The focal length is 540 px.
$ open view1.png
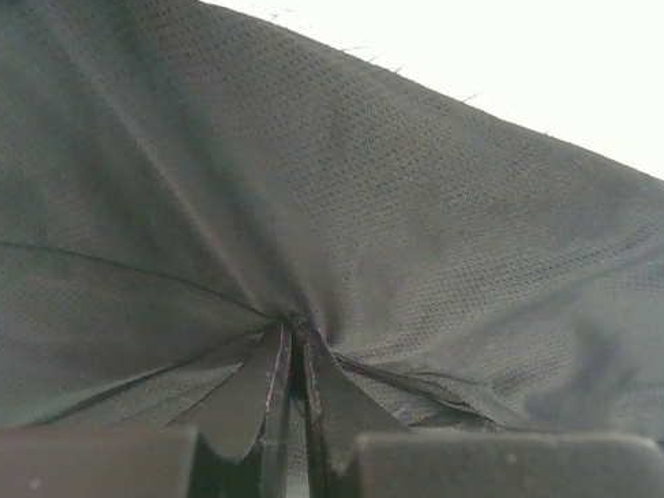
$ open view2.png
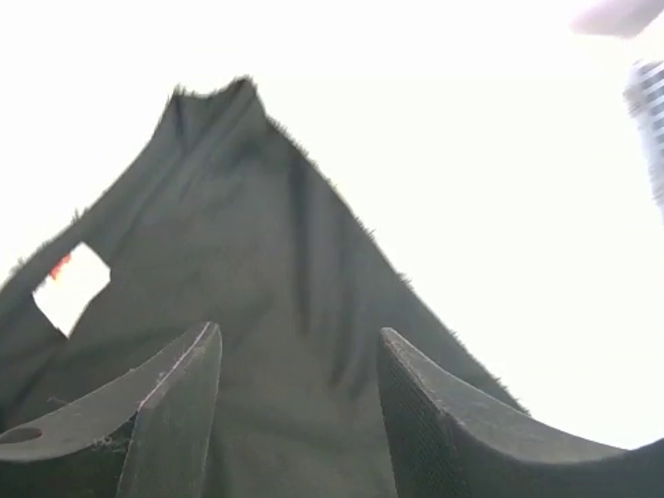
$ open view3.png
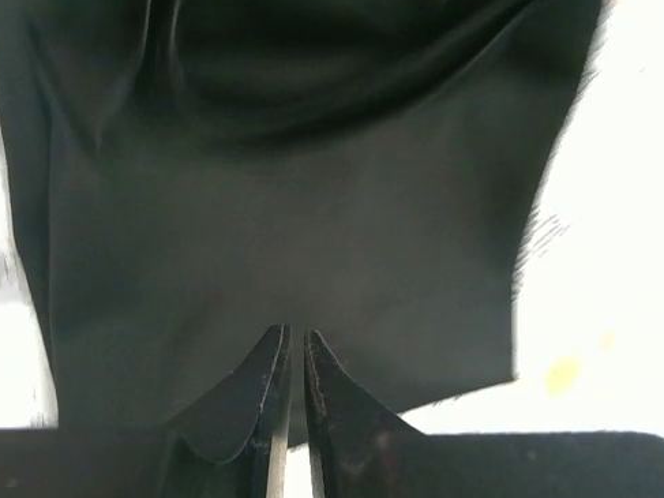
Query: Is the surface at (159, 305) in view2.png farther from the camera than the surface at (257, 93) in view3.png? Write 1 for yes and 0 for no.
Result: 1
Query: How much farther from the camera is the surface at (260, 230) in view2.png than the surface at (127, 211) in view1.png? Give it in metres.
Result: 0.142 m
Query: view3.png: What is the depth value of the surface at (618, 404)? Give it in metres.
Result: approximately 0.391 m
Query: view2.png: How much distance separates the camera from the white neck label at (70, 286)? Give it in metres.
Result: approximately 0.222 m
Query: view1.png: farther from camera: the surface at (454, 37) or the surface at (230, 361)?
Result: the surface at (230, 361)
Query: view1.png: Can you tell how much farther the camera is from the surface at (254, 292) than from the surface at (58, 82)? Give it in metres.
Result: approximately 0.032 m
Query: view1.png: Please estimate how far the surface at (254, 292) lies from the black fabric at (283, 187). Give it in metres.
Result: approximately 0.030 m
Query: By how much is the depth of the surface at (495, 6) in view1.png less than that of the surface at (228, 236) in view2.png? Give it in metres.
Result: 0.141 m
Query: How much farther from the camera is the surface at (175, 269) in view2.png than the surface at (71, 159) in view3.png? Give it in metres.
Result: 0.072 m
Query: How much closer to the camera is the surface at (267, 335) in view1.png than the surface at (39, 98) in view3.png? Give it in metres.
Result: 0.028 m
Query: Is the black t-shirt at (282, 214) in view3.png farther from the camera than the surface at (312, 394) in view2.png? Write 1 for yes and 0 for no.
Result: 0
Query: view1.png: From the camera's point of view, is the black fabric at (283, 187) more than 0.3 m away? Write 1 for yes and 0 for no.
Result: 0
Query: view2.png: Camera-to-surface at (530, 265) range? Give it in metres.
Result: approximately 0.347 m
